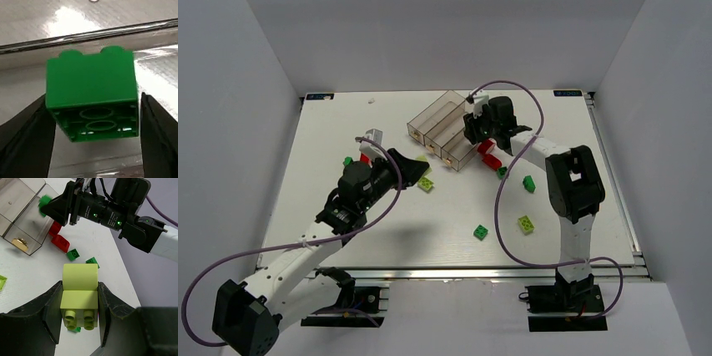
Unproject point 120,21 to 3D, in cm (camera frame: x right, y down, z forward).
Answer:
(2.1, -4.6, 22.9)

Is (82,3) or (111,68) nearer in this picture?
(111,68)

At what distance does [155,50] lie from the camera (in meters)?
0.226

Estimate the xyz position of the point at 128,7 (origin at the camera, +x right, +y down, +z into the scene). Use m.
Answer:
(0.027, -0.055, 0.229)

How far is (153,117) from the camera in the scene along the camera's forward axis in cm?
11.5

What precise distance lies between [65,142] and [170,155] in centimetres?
14.7

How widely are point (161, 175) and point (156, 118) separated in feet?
0.077

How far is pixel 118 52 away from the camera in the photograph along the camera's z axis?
0.424 feet

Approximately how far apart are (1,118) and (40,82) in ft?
0.113

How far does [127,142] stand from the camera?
22.4 centimetres

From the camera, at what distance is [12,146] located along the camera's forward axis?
94 millimetres

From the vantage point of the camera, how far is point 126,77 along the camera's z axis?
0.414ft

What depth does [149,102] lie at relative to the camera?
0.133 m

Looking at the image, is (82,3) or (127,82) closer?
(127,82)

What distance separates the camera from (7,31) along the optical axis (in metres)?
0.233

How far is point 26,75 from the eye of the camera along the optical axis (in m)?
0.230

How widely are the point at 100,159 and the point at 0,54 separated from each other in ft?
0.311

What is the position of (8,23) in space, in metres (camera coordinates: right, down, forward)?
(-0.054, -0.045, 0.234)

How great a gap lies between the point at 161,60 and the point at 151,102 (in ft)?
0.325

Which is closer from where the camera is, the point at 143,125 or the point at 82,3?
the point at 143,125

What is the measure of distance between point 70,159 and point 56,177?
0.57 inches
